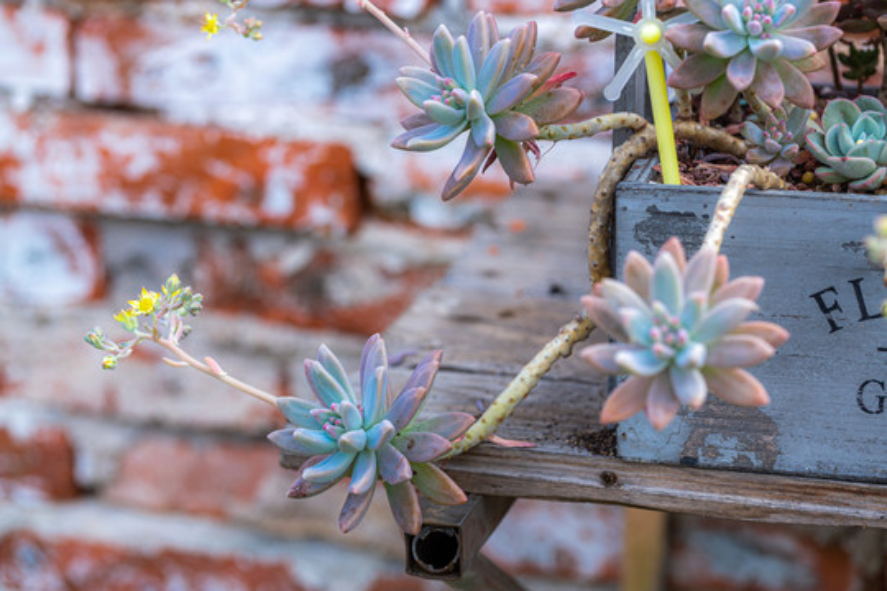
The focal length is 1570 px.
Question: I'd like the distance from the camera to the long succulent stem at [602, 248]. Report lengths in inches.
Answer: 30.4 inches

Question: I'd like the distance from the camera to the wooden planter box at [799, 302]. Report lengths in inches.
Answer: 28.9 inches

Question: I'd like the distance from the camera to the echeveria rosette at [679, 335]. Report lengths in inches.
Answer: 23.5 inches

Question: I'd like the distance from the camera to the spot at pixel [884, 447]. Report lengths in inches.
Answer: 29.4 inches

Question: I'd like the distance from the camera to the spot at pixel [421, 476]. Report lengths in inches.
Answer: 28.7 inches

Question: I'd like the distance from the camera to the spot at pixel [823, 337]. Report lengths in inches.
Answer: 29.0 inches

